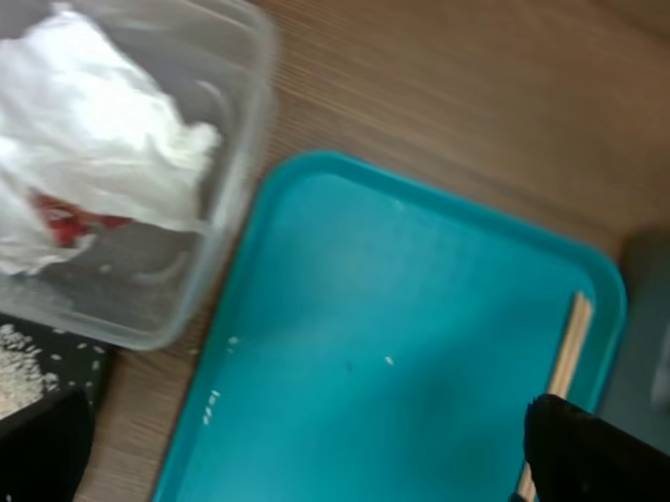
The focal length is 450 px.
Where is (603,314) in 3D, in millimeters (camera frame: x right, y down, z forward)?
(215, 51, 371)

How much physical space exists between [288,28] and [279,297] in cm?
20.0

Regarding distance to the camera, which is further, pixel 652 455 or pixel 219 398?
pixel 219 398

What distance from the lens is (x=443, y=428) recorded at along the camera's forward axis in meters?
0.360

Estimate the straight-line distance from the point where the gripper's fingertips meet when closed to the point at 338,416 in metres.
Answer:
0.267

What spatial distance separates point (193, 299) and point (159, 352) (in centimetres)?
4.6

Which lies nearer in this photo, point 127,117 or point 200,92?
point 127,117

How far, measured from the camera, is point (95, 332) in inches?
8.69

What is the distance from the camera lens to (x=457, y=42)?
0.355 m

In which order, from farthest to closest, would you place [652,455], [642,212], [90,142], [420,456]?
[642,212] → [420,456] → [90,142] → [652,455]

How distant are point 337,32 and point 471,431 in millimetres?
326

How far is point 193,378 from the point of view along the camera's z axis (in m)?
0.328

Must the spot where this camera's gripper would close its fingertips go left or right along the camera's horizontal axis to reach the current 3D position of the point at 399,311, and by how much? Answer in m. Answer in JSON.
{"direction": "right", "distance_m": 0.055}

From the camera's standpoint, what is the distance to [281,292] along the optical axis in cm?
33.5

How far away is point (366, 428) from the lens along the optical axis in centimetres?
34.9

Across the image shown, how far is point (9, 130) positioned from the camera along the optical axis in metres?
0.236

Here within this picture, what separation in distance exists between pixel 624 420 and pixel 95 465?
392 millimetres

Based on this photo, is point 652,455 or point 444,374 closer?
point 652,455

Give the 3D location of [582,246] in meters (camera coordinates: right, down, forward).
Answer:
(0.196, -0.004, 0.367)

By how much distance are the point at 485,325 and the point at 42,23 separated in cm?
38.2

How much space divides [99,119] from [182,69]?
6.9 cm

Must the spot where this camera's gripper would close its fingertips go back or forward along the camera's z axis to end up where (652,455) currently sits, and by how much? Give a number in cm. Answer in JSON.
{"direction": "back", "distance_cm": 2.5}

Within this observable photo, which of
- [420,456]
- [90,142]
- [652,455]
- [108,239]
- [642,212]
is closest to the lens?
[652,455]

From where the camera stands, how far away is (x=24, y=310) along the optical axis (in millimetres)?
238

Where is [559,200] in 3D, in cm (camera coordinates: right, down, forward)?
(18.0, -4.1, 37.4)

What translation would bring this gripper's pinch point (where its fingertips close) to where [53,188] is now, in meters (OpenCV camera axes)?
(-0.152, -0.069, 0.149)

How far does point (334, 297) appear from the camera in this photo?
13.47 inches
